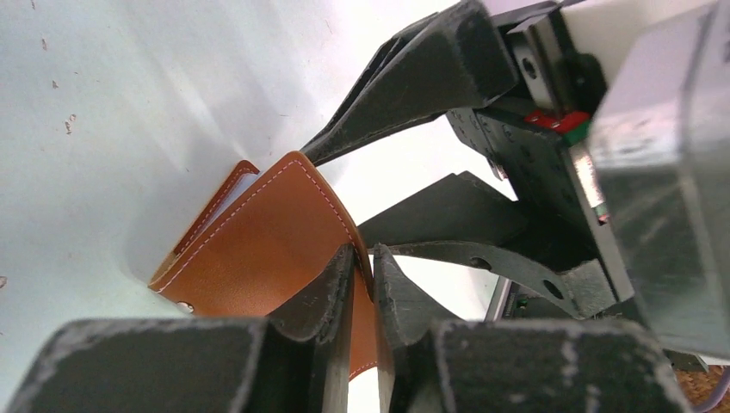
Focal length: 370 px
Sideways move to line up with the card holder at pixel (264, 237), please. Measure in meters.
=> left: 0.039
